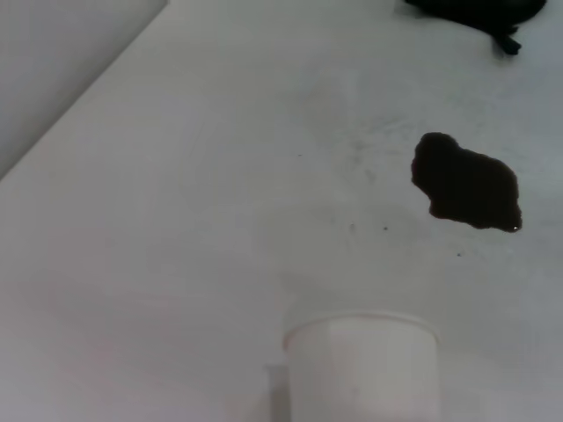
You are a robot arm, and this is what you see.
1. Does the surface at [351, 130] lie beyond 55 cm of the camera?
No.
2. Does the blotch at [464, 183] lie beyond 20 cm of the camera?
Yes.
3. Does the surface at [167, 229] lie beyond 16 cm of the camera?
Yes.
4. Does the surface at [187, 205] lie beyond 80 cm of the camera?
No.
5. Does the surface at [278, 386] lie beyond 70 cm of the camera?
No.
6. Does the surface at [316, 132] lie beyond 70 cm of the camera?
No.
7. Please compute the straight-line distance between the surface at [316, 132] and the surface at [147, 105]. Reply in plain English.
Measured point to point, the surface at [316, 132] and the surface at [147, 105] are 15.0 cm apart.
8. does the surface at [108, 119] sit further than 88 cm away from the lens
No.
